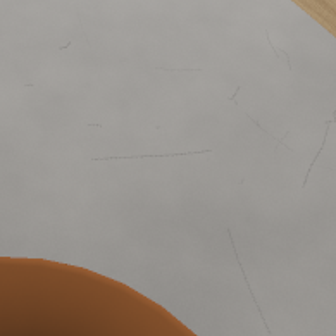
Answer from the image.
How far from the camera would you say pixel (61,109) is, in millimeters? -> About 281 mm
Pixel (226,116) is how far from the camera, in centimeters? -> About 29.4 cm
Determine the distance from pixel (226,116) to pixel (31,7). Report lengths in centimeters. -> About 10.5 cm
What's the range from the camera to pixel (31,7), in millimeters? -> About 308 mm
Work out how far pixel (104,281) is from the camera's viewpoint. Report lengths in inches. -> About 8.7 in
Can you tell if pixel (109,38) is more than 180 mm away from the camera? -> Yes
